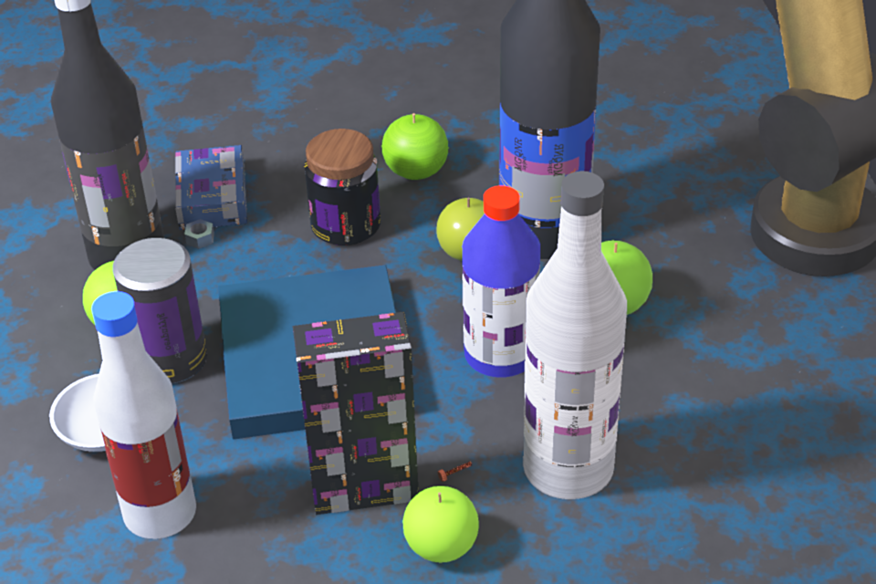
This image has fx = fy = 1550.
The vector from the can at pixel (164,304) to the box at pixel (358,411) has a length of 0.2 m.
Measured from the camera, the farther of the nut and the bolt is the nut.
